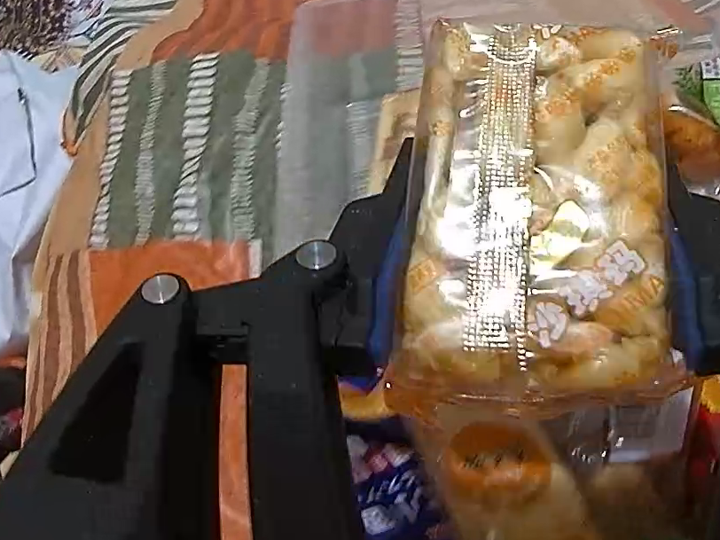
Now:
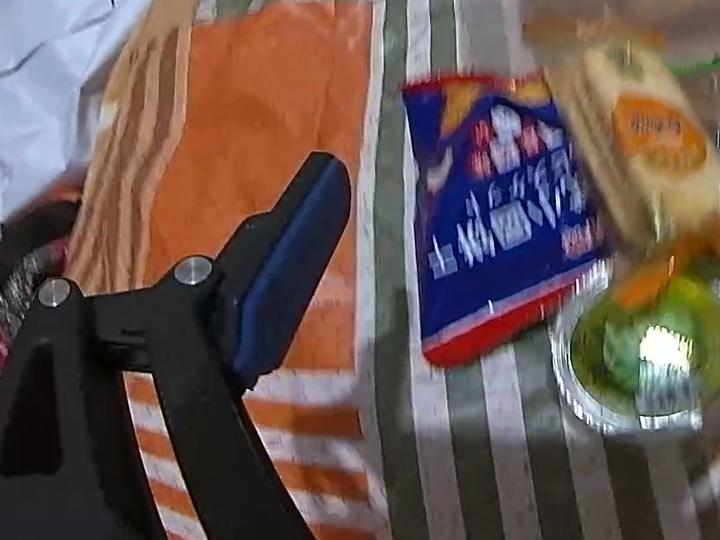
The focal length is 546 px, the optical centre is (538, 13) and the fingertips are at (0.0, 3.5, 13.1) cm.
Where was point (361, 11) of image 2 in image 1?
[237, 252]
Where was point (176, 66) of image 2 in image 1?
[80, 289]
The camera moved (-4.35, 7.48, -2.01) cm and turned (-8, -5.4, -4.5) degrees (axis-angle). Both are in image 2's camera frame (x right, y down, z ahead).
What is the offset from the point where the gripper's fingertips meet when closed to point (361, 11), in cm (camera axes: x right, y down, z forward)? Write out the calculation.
Match in image 1: (237, 252)
Lens distortion: too large to triangulate
Depth by eye ≈ 26.6 cm
Right of the camera ≈ -9.0 cm
Down from the camera ≈ -0.1 cm
From the fingertips = (right, down, depth) - fingertips = (-9.0, -0.1, 26.6) - (0.0, 3.5, 13.1) = (-9.0, -3.6, 13.5) cm
Would closing now pinch that exact spot? no
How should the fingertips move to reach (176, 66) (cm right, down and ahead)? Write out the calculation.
Match in image 1: (80, 289)
Lens distortion: too large to triangulate
Depth by eye ≈ 25.1 cm
Right of the camera ≈ -19.9 cm
Down from the camera ≈ 2.9 cm
From the fingertips = (right, down, depth) - fingertips = (-19.9, 2.9, 25.1) - (0.0, 3.5, 13.1) = (-19.9, -0.6, 12.0) cm
Would closing now pinch that exact spot? no
